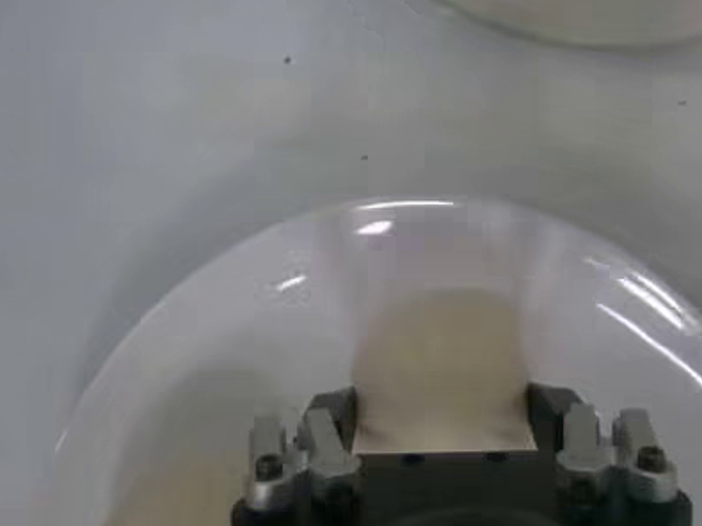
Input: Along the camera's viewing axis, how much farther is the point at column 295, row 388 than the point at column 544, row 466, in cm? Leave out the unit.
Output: 10.9
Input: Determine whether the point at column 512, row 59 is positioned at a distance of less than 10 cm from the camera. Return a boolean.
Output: False
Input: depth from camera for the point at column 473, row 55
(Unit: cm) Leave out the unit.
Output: 27.8
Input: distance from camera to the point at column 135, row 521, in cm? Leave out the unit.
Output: 25.6
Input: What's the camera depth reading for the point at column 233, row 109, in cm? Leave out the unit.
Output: 28.9
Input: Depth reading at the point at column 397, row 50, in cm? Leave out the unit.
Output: 28.3
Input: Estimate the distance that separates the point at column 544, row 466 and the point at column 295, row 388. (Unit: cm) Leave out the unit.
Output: 13.2
